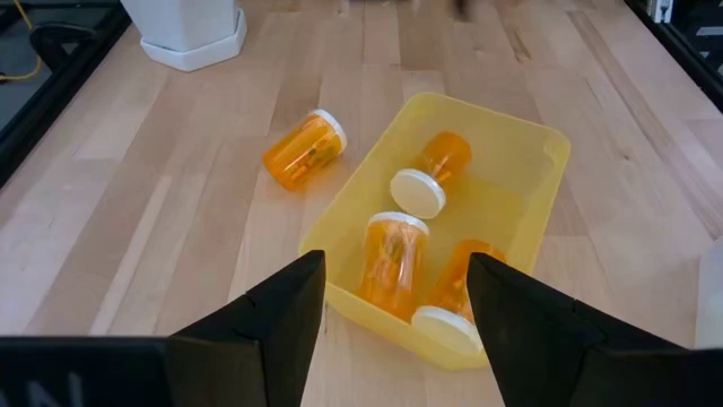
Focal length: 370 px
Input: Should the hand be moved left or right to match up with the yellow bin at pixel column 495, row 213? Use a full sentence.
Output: Compared with the jaws, the yellow bin is off to the right.
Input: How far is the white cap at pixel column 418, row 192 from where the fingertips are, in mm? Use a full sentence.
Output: From the fingertips, the distance to the white cap at pixel column 418, row 192 comes to 173 mm.
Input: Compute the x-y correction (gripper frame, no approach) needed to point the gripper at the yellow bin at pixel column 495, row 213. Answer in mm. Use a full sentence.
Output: In the gripper frame, pointing the fingers straight at the yellow bin at pixel column 495, row 213 calls for a shift of 100 mm right and 55 mm down.
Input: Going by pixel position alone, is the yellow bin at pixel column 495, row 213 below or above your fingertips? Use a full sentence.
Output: The yellow bin at pixel column 495, row 213 appears above the fingertips in the 2D image.
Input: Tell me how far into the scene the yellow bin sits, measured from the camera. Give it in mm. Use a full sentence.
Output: The camera depth at the yellow bin is 310 mm.
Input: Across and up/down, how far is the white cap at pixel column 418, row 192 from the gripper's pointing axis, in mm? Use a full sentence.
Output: In gripper coordinates, pointing the fingers straight at the white cap at pixel column 418, row 192 calls for a shift of 30 mm right and 28 mm down.
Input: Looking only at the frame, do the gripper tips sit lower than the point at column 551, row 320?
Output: No.
